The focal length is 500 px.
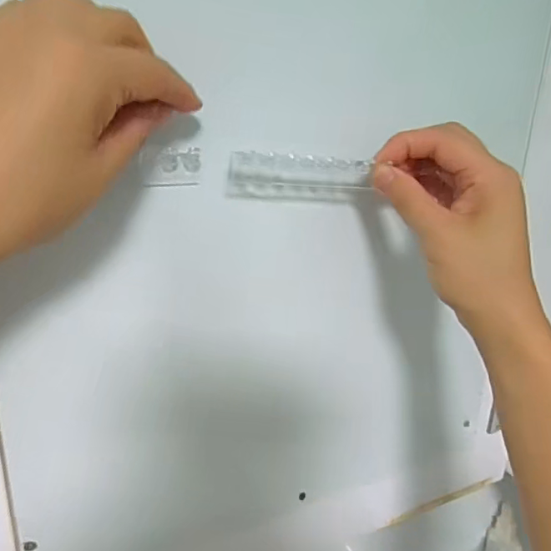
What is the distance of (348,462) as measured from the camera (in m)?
0.40

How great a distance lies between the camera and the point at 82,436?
0.29 m

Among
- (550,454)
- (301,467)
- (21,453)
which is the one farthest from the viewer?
(301,467)

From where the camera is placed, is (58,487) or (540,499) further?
(58,487)

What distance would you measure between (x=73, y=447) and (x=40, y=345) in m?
0.07

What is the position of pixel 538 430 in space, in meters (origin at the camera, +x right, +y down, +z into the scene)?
(0.126, 0.075, 0.242)

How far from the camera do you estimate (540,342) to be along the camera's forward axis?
24.1 centimetres

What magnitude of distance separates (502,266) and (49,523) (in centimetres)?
29.4

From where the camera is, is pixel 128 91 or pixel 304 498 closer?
pixel 128 91

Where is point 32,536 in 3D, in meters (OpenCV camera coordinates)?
(-0.143, 0.153, 0.295)

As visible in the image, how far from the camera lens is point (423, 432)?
439mm

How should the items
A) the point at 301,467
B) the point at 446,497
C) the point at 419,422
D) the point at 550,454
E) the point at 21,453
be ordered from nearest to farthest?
the point at 550,454, the point at 21,453, the point at 301,467, the point at 419,422, the point at 446,497

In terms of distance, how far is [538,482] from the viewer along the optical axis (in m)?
0.24

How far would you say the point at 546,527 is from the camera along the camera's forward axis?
237 millimetres

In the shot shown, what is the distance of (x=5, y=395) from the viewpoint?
0.26m

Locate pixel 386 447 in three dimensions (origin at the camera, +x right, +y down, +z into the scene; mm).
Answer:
(92, 143, 420)

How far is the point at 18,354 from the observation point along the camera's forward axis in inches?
10.24

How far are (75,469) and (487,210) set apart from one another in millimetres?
270

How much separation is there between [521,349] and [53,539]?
0.29 meters

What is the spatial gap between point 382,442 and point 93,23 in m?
0.36

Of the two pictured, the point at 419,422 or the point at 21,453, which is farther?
the point at 419,422

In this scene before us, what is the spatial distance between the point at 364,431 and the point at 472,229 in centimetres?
21.1

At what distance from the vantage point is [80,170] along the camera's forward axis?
180 millimetres
